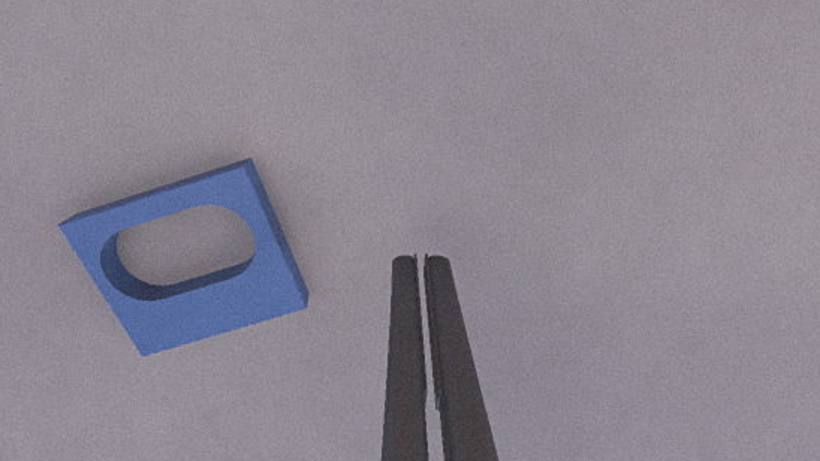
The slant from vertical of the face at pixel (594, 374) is 90°.
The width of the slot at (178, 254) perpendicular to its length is 2.9 cm.
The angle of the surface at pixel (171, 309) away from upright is 90°.
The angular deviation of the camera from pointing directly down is 24°.
